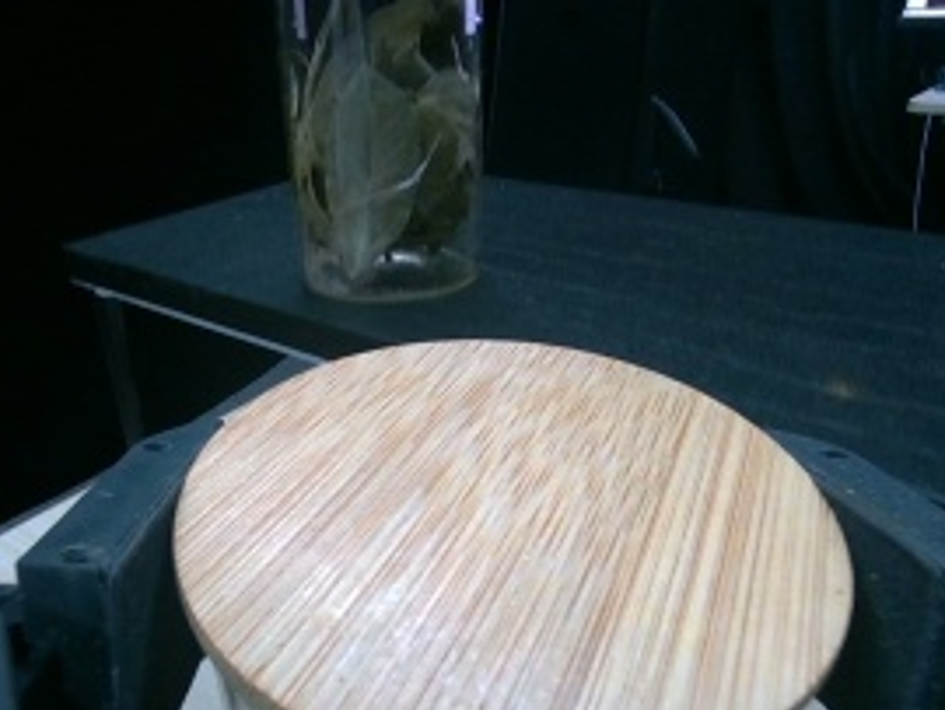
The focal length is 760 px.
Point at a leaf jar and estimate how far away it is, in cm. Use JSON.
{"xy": [379, 64], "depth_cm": 21.9}
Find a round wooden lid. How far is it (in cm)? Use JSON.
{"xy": [512, 568], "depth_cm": 6.1}
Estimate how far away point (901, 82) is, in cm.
182.8
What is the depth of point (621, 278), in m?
0.265
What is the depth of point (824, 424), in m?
0.174
